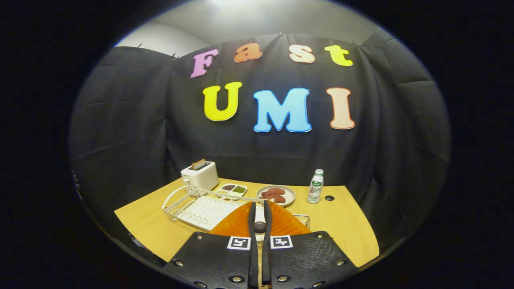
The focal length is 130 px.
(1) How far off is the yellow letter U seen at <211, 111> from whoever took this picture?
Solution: 83.0 centimeters from the camera.
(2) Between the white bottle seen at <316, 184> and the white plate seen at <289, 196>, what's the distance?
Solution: My estimate is 17.7 centimeters.
